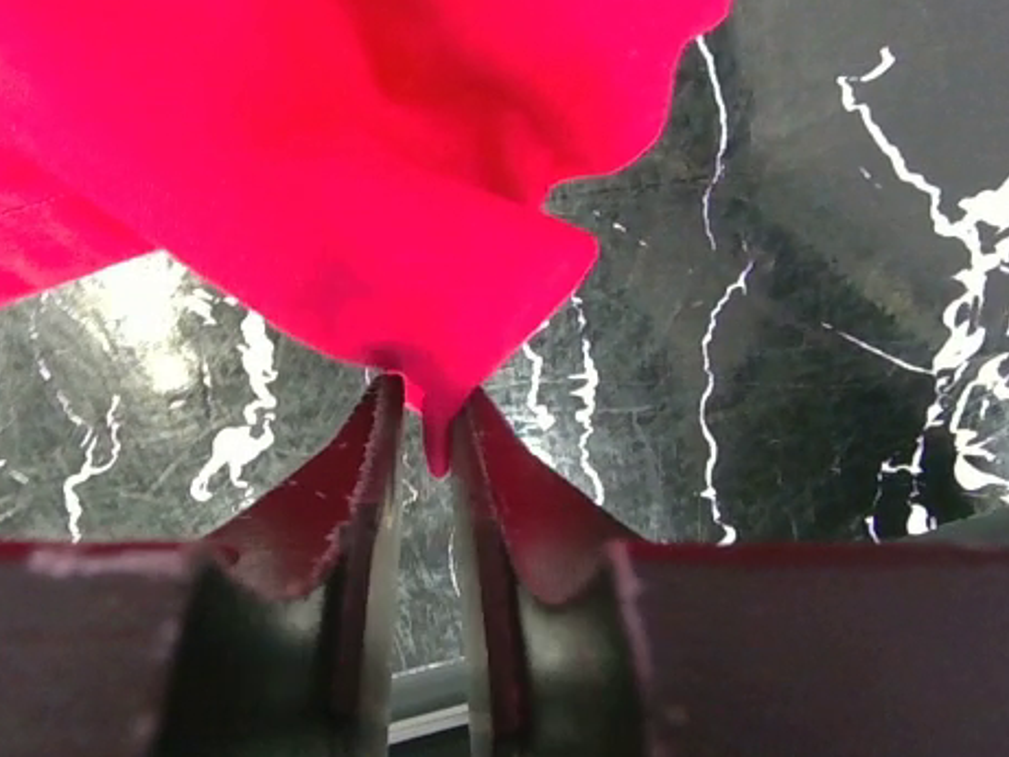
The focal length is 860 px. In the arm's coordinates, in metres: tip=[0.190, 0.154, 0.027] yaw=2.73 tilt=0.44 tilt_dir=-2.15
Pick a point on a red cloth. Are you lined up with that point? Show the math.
Red cloth: pixel (283, 18)
Spot straight below the gripper: (425, 401)
Gap right in the image ~ -0.020 m
Gap up in the image ~ 0.063 m
Image right, in the arm's axes = (cos(yaw), sin(yaw)) = (cos(2.73), sin(2.73)) = (-0.916, 0.400)
Image up, in the arm's axes = (-sin(yaw), cos(yaw)) = (-0.400, -0.916)
Move = gap right * image right + gap up * image up = -0.020 * (-0.916, 0.400) + 0.063 * (-0.400, -0.916) = (-0.007, -0.066) m
Goal = tip + move = (0.190, 0.154) + (-0.007, -0.066) = (0.183, 0.088) m
Distance to move = sqrt((-0.007)**2 + (-0.066)**2) = 0.066 m
Lined up (within 0.02 m)? 0.066 >= 0.02, so no
